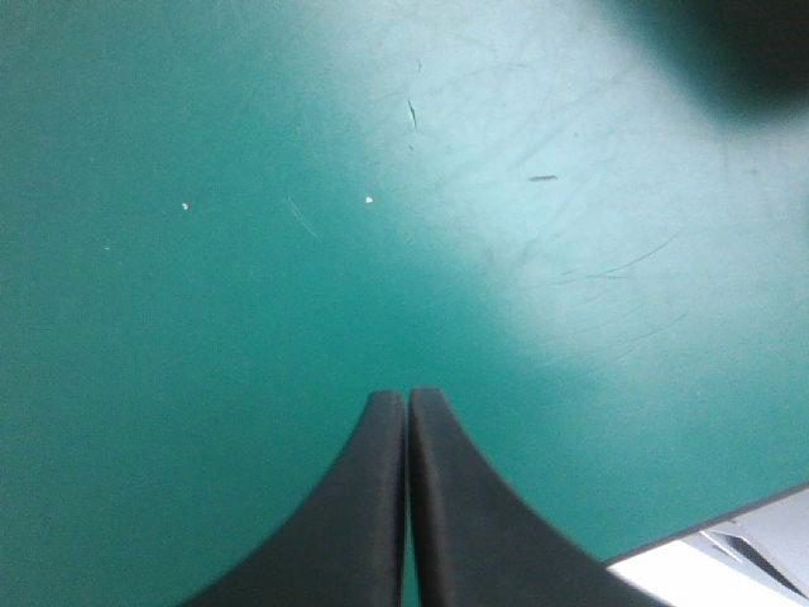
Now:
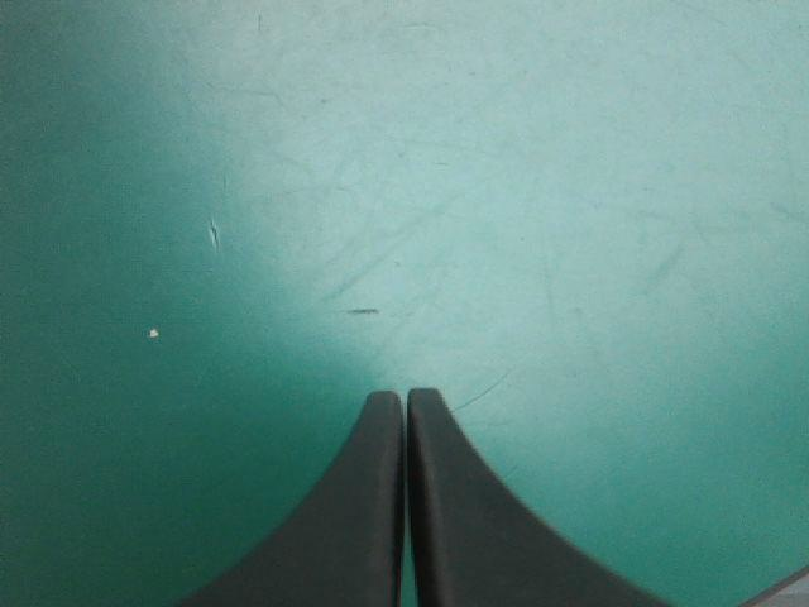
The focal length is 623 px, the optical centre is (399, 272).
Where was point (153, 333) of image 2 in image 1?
[368, 199]
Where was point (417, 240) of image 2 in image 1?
[595, 111]
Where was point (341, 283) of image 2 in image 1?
[524, 153]
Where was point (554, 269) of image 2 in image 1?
[731, 132]
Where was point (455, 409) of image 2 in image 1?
[629, 263]
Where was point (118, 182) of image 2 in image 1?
[332, 73]
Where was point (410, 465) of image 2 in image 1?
on the gripper
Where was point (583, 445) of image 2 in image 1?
[752, 296]
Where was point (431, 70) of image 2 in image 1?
out of view
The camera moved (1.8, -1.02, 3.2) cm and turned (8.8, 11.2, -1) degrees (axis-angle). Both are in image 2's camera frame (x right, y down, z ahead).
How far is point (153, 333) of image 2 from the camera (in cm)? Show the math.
Match in image 1: (368, 199)
Lens distortion: small
With the camera's turn undone = (368, 199) rotated by (-8.8, -11.2, 1) degrees = (244, 293)
Shift in x = 244 - 153 = 91 px
Pixels from centre = 244 - 399 = -155 px
Depth = (focal length * move right - pixels from centre * move ahead) / shift = (623 * 1.8 - (-155) * 3.2) / 91 = (1121.4 - (-496)) / 91 = 1617.4 / 91 = 17.8 cm
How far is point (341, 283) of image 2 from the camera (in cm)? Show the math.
Match in image 1: (524, 153)
Lens distortion: small
With the camera's turn undone = (524, 153) rotated by (-8.8, -11.2, 1) degrees = (400, 253)
Shift in x = 400 - 341 = 59 px
Pixels from centre = 400 - 399 = 1 px
Depth = (focal length * move right - pixels from centre * move ahead) / shift = (623 * 1.8 - 1 * 3.2) / 59 = (1121.4 - 3.2) / 59 = 1118.2 / 59 = 19.0 cm
